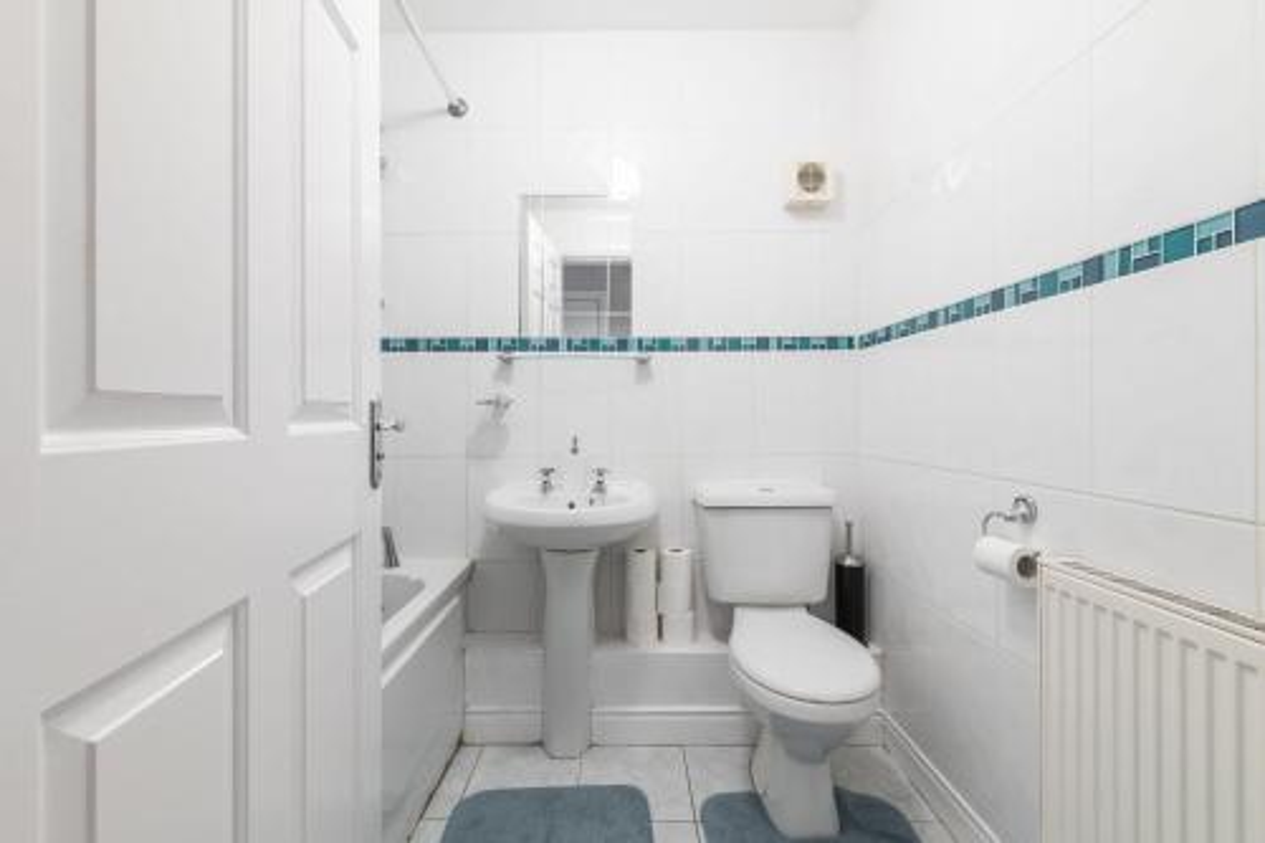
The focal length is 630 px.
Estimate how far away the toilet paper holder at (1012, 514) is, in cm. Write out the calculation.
Endpoints: (980, 520), (1038, 510)
Physical size: about 11.3 cm
Apparent size = sqrt((1038 - 980)^2 + (520 - 510)^2) = 59 px
Depth = focal length * physical size / apparent size = 630 * 11.3 / 59 = 120.7 cm
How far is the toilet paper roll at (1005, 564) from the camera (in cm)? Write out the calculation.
Endpoints: (973, 549), (1037, 570)
Physical size: about 12.2 cm
Apparent size = sqrt((1037 - 973)^2 + (570 - 549)^2) = 67 px
Depth = focal length * physical size / apparent size = 630 * 12.2 / 67 = 114.7 cm
